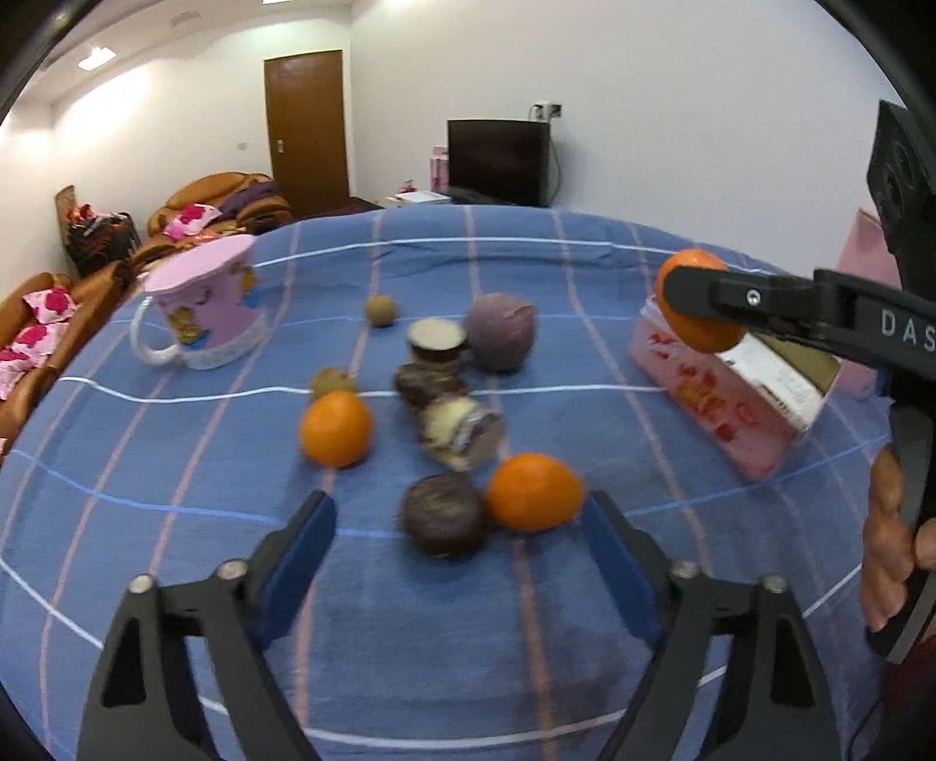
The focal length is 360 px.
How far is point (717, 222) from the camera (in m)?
0.869
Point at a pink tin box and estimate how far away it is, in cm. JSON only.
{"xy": [755, 403], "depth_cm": 15.5}
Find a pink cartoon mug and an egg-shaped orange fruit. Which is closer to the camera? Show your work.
Pink cartoon mug: at (206, 294), depth ≈ 20.0 cm
Egg-shaped orange fruit: at (534, 492), depth ≈ 13.5 cm
Depths: 13.5 < 20.0
Closer to the camera: egg-shaped orange fruit
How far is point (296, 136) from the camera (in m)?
2.847
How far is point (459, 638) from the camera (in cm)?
11.5
